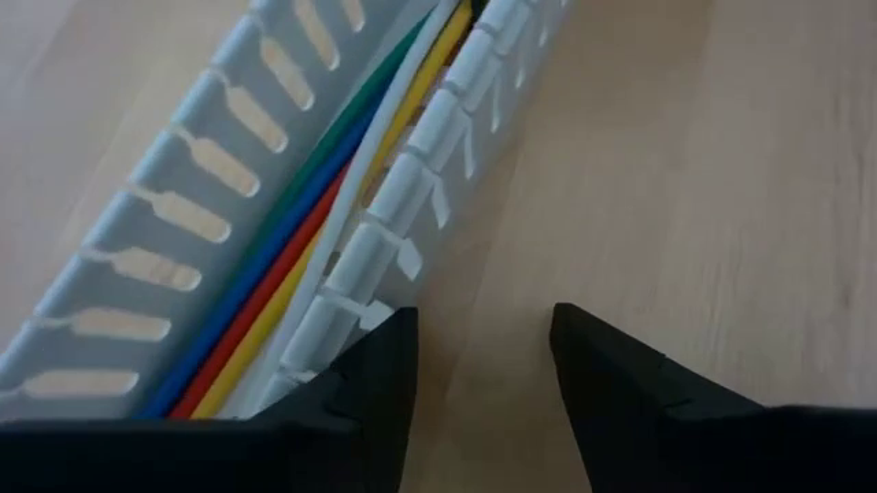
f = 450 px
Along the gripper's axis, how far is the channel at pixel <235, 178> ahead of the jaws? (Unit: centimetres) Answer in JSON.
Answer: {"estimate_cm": 1.8}
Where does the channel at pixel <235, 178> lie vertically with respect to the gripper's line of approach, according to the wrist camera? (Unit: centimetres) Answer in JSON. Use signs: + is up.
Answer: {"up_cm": 3.4}
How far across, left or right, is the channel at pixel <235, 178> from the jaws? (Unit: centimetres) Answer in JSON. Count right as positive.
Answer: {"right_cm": -6.4}
